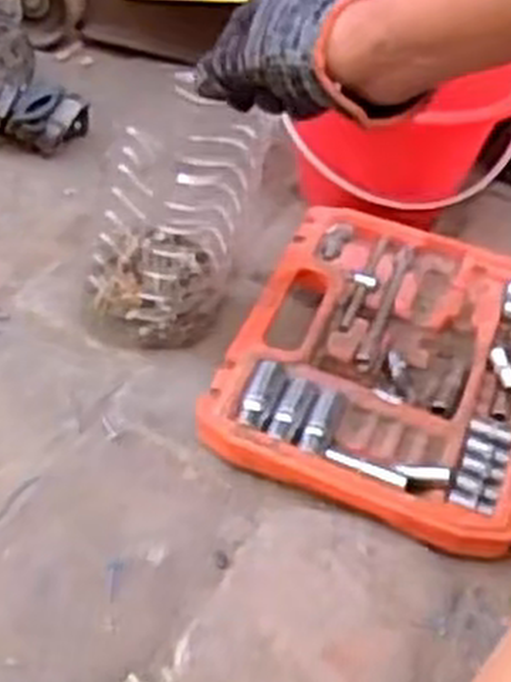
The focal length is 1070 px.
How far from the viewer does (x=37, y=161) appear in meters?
0.833

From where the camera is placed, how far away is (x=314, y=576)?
59.9 centimetres

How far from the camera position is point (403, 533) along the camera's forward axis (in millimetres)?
624

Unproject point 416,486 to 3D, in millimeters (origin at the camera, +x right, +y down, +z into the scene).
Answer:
(89, 81, 623)

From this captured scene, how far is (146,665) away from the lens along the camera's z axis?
0.545m

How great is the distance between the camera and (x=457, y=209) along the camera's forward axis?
2.794ft

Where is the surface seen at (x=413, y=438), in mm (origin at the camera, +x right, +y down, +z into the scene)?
(93, 57, 655)

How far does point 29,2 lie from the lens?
0.937 meters

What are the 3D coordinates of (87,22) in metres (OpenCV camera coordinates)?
(-0.156, -0.297, 0.971)

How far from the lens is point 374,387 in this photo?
0.683 meters

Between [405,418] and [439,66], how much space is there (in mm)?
241

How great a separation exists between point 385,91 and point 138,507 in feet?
0.874

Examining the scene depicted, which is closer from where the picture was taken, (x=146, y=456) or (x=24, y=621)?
(x=24, y=621)

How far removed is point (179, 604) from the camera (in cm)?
57.2

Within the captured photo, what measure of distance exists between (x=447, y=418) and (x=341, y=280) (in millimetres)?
120

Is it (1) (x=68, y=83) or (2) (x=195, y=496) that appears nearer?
(2) (x=195, y=496)

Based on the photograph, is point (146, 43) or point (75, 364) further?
point (146, 43)

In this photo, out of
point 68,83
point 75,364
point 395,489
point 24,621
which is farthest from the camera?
point 68,83

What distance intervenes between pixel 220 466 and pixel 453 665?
166 mm

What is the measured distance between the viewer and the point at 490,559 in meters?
0.622

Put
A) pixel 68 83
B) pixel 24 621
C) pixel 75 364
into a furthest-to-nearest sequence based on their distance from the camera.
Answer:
pixel 68 83 → pixel 75 364 → pixel 24 621

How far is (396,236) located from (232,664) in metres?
0.350
